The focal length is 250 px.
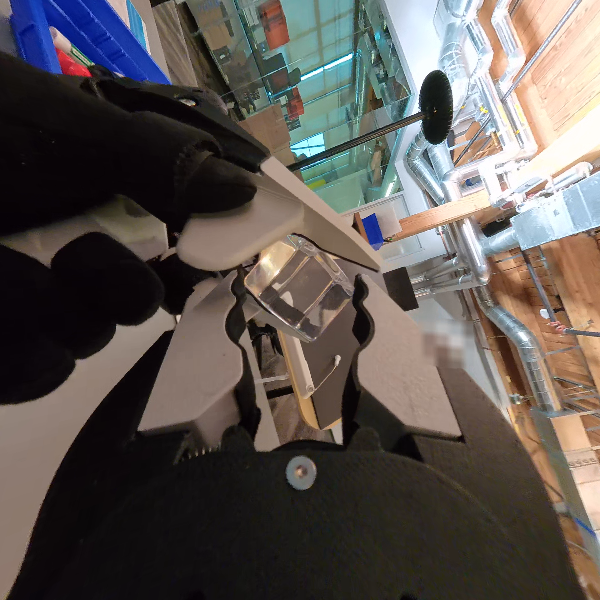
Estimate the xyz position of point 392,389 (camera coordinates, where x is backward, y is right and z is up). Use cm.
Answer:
(-7.1, 2.6, -2.5)

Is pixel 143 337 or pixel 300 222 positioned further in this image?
pixel 143 337

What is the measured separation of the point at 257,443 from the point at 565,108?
3.79m

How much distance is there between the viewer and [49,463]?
0.677ft

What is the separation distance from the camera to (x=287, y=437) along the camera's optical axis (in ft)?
8.67

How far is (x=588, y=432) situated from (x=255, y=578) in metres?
4.74

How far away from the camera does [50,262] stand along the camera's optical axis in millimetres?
83

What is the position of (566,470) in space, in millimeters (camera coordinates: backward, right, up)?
(-2637, 2794, -1789)

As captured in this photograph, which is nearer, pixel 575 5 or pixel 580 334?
pixel 575 5

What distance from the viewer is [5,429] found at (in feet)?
0.61

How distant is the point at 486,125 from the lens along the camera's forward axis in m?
2.80

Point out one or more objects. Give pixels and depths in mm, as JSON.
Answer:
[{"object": "blue bin", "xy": [97, 35], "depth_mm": 339}]

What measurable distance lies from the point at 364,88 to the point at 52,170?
6.53m

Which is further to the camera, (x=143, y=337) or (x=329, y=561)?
(x=143, y=337)

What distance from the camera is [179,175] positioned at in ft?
0.26

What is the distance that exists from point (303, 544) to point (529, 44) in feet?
13.87

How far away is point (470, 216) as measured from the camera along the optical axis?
2849mm

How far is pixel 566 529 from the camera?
3769 millimetres
